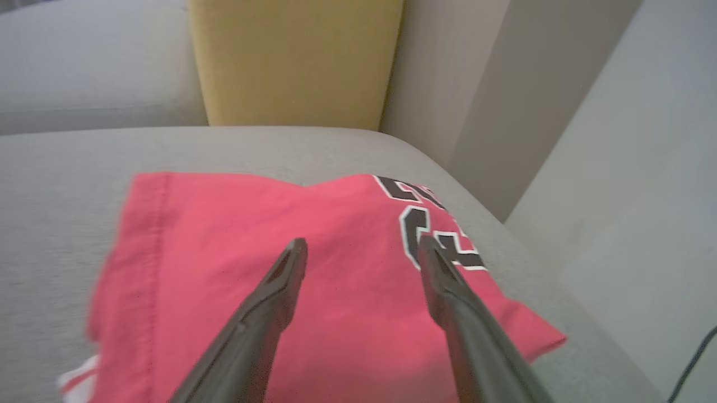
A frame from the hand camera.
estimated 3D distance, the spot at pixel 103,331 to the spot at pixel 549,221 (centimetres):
60.5
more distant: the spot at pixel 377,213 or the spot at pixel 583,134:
spot at pixel 583,134
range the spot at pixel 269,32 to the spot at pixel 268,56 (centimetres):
3.0
